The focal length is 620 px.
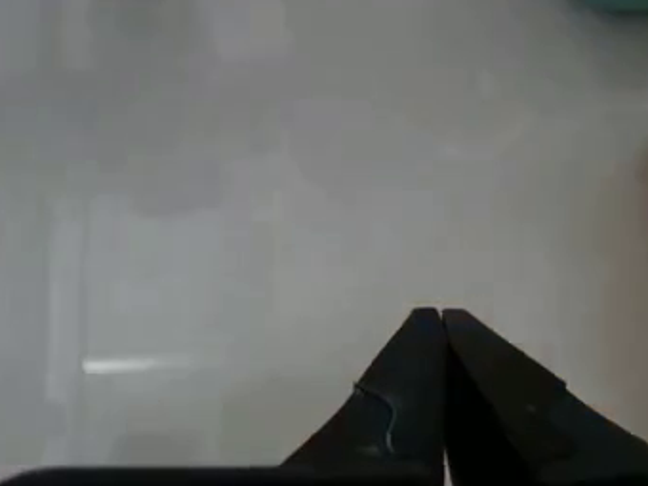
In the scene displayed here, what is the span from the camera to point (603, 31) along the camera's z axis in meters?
0.22

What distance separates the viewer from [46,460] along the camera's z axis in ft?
0.57

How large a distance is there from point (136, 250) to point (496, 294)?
11.0 cm

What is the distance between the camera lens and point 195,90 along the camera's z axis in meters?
0.20

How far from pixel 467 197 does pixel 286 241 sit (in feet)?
0.20

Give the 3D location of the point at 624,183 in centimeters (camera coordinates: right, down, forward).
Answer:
(10.2, -2.0, 20.1)

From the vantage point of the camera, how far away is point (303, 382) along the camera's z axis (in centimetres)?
18.0

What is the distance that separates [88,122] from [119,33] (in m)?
0.03

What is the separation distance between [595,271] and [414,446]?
0.15 meters

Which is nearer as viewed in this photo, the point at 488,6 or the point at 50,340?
the point at 50,340

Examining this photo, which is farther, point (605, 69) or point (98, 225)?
point (605, 69)

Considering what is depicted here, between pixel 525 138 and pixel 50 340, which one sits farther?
pixel 525 138

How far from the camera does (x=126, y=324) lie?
0.18 meters

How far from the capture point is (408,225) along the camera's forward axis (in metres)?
0.19

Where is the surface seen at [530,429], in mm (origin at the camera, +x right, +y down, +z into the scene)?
(22, 19, 63)

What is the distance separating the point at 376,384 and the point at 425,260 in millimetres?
119

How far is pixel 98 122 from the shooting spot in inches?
7.81

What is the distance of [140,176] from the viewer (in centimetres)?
19.4

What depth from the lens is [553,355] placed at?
0.607ft

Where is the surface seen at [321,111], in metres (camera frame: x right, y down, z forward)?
(0.000, -0.043, 0.203)
